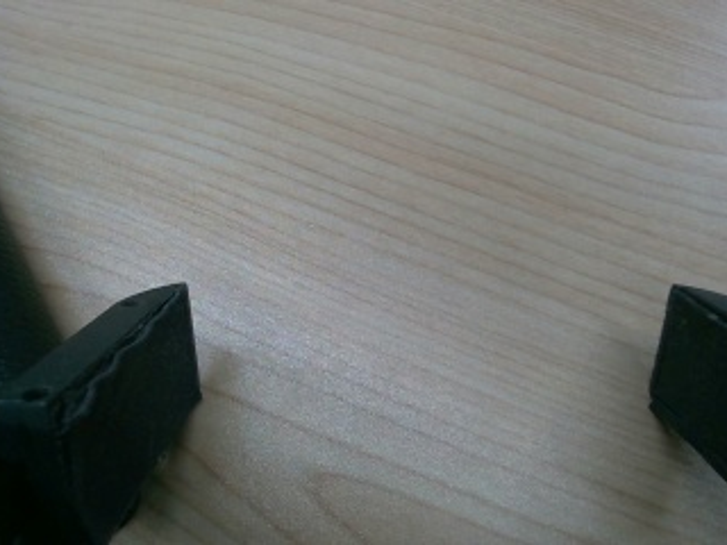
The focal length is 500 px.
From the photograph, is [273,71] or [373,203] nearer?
[373,203]

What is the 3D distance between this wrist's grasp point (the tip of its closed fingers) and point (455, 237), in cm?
1.7

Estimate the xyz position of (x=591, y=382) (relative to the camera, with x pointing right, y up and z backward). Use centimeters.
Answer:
(4.5, -2.2, -9.7)

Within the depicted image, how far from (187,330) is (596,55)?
0.132 metres

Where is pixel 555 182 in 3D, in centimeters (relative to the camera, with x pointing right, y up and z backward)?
(4.7, 2.2, -11.9)

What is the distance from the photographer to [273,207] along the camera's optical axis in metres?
0.118

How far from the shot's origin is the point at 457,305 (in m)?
0.105

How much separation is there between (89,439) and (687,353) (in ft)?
0.277

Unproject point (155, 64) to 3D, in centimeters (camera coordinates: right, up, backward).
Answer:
(-5.9, 6.0, -14.2)

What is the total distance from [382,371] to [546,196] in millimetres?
58

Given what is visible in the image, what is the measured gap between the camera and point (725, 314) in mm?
69

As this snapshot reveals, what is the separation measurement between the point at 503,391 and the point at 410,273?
3.2cm

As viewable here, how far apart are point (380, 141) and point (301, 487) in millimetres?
83

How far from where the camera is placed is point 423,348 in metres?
0.101

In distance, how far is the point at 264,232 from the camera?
0.115 meters

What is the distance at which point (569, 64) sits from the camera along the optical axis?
13.7 centimetres

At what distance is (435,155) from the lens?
0.407 ft

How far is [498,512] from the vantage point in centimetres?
8.7

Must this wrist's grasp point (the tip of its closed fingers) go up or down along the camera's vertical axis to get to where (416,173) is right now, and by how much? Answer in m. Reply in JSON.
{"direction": "up", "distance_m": 0.031}

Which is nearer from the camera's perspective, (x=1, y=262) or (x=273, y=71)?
(x=1, y=262)

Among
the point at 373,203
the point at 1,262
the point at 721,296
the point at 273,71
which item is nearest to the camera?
the point at 721,296

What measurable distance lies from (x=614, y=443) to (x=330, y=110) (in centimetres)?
10.3

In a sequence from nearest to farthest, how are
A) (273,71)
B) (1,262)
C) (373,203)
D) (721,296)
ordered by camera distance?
(721,296), (1,262), (373,203), (273,71)

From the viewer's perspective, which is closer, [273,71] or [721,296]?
[721,296]

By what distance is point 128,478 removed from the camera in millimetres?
67

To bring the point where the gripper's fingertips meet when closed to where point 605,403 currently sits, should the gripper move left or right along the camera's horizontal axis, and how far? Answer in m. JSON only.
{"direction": "right", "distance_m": 0.035}

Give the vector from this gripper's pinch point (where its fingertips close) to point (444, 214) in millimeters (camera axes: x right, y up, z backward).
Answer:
(7, 20, -4)
